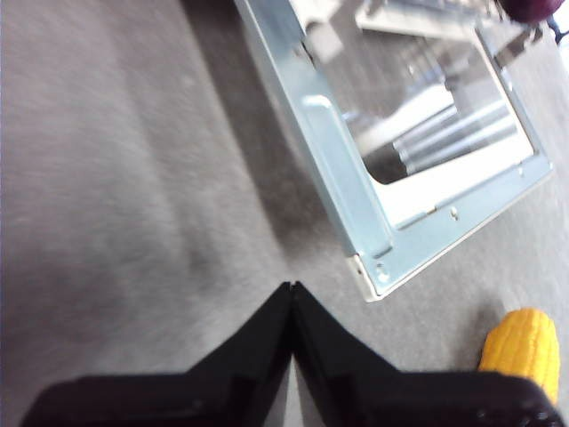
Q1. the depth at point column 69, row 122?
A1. The depth is 15.0 cm.

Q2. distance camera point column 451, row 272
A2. That's 28.5 cm.

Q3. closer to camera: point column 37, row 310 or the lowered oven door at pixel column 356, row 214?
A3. It's point column 37, row 310.

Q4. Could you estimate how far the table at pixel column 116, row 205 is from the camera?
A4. 15.2 cm from the camera.

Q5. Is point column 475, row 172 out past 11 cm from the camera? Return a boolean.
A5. True

